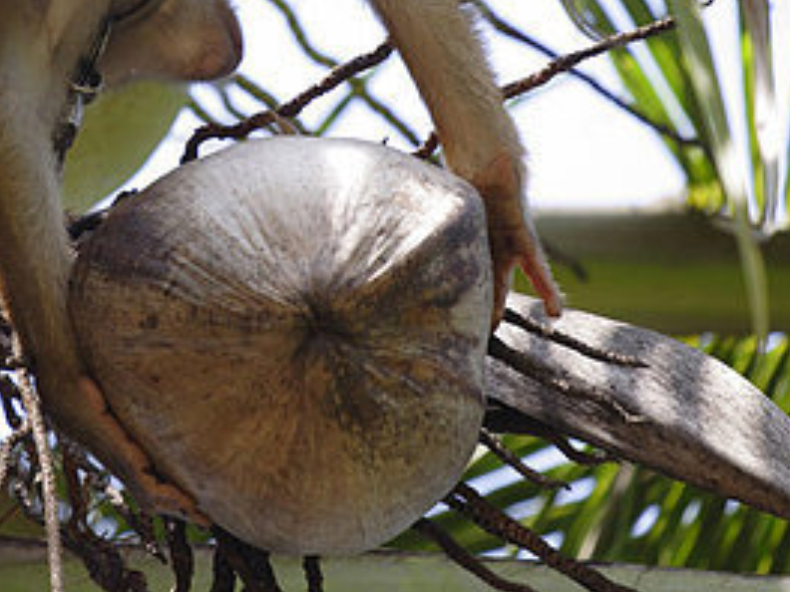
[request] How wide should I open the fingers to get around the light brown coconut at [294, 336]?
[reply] 0.6 ft
